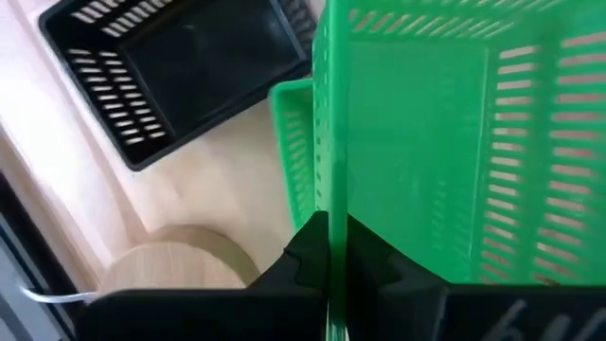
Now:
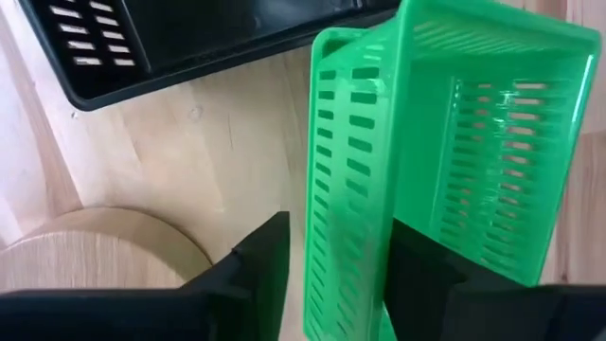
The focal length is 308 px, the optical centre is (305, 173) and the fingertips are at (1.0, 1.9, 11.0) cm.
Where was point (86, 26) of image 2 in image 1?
[131, 118]
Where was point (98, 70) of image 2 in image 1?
[141, 144]
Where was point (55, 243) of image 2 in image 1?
[142, 254]
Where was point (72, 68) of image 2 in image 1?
[126, 147]
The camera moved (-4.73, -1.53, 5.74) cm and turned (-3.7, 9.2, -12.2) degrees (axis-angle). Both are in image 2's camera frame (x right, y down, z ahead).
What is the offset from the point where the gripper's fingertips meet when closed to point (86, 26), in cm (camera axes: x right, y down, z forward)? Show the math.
Match in image 1: (131, 118)
Lens distortion: small
With the camera's turn undone = (131, 118) rotated by (3.7, -9.2, 12.2) degrees = (75, 44)
Shift in y = 44 − 26 = 18 px
Pixels from centre = 44 − 173 = -129 px
Depth = (focal length × move down − pixels from centre × move ahead) / shift = (308 × (-1.53) − (-129) × 5.74) / 18 = (-471.24 − (-740.46)) / 18 = 269.22 / 18 = 15.0 cm
Right of the camera = (x − centre x) × depth / focal length = (86 − 305) × 15.0 / 308 = -10.7 cm
Down from the camera = (y − centre y) × depth / focal length = (26 − 173) × 15.0 / 308 = -7.2 cm
From the fingertips = (right, down, depth) − fingertips = (-10.7, -7.2, 15.0) − (1.0, 1.9, 11.0) = (-11.7, -9.1, 4.0) cm
Would the fingertips close on that exact spot? no
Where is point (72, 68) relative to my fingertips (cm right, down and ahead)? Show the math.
Match in image 1: (126, 147)
Lens distortion: small
With the camera's turn undone = (126, 147) rotated by (3.7, -9.2, 12.2) degrees = (63, 75)
Shift in x = 63 − 72 = -9 px, too small to triangulate
Depth ≈ 13.0 cm
Right of the camera ≈ -10.0 cm
Down from the camera ≈ -4.5 cm
From the fingertips = (right, down, depth) − fingertips = (-10.0, -4.5, 13.0) − (1.0, 1.9, 11.0) = (-11.0, -6.4, 2.0) cm
Would the fingertips close on that exact spot? no
